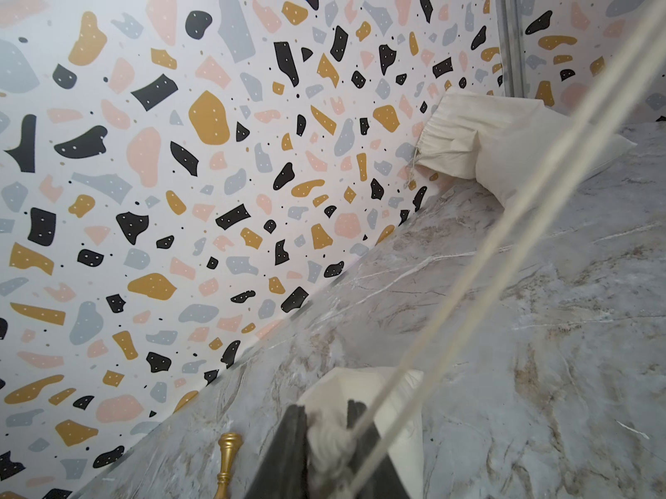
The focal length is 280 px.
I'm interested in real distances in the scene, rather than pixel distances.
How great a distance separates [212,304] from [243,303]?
0.05m

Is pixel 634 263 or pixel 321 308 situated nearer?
pixel 634 263

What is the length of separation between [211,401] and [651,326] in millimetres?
544

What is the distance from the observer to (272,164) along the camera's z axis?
1.516ft

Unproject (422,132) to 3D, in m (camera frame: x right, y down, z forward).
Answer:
(0.179, -0.218, 0.575)

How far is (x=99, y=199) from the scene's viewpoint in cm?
36.0

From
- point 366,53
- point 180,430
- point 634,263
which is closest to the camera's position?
point 634,263

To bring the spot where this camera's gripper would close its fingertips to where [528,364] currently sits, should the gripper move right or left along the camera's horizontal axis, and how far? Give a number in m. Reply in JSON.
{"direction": "right", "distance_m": 0.201}

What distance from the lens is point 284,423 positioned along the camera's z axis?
7.8 centimetres

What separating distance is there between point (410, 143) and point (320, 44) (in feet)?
0.80

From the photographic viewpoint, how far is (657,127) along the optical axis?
0.47m

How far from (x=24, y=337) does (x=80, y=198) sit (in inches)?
7.23

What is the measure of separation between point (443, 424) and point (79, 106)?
0.53 metres

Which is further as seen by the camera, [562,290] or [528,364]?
[562,290]

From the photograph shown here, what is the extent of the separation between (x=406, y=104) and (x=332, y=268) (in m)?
0.33

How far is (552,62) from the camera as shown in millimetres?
601

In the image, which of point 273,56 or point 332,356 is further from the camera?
point 273,56

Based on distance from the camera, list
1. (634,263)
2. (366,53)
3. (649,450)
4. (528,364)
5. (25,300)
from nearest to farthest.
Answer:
1. (649,450)
2. (528,364)
3. (634,263)
4. (25,300)
5. (366,53)

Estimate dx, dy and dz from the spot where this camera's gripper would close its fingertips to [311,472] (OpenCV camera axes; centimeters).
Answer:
(-0.4, -0.1, -2.5)

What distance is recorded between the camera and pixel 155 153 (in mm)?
380

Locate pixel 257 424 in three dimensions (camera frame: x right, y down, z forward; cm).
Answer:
(-10.1, 22.1, 36.6)

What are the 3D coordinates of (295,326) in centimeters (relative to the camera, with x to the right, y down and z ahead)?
(-6.5, 12.7, 48.2)

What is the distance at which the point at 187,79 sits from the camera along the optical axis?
0.38 metres

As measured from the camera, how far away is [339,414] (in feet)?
0.27

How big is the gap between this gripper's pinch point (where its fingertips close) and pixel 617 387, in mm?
296

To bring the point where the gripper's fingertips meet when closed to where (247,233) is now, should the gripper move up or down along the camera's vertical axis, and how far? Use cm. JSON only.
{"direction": "up", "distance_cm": 7.8}

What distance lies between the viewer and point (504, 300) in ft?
1.15
